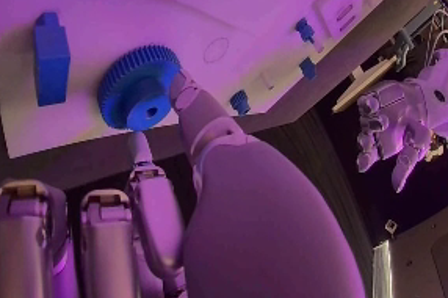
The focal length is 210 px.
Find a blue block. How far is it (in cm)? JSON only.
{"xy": [50, 57], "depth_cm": 5.8}
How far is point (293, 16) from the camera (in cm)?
15.8
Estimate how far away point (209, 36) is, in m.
0.134
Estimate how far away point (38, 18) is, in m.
0.063
